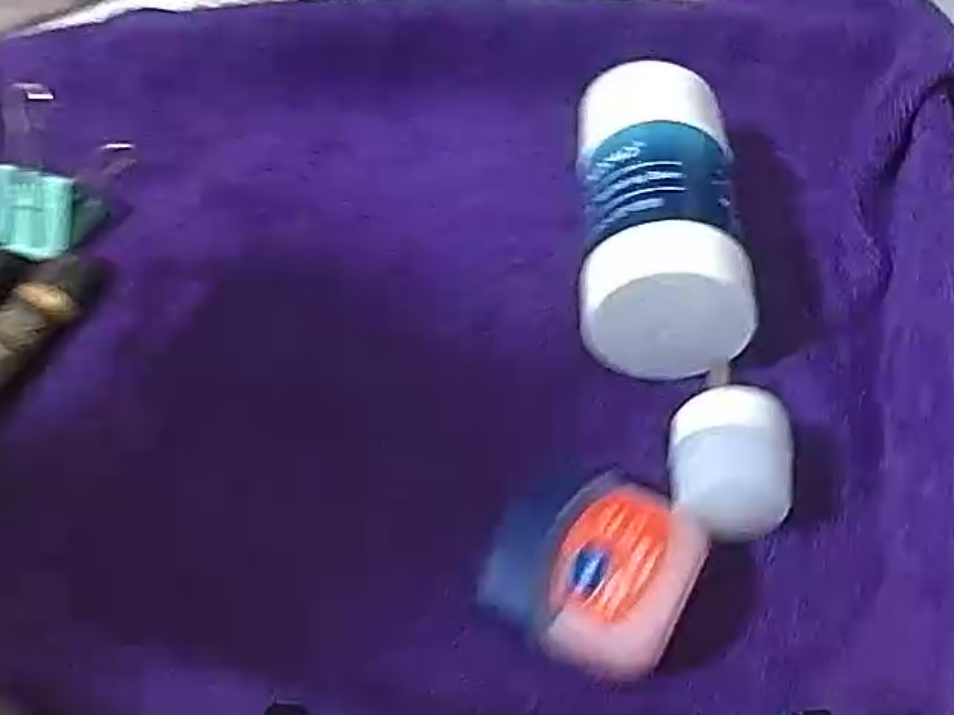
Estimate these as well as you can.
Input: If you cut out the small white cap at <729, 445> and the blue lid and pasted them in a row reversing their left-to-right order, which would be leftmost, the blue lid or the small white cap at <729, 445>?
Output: The small white cap.
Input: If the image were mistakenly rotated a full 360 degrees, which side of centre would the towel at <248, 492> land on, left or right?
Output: Left.
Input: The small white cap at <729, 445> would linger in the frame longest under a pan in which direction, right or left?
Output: Right.
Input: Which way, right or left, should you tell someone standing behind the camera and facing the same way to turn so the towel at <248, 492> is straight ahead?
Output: Left.
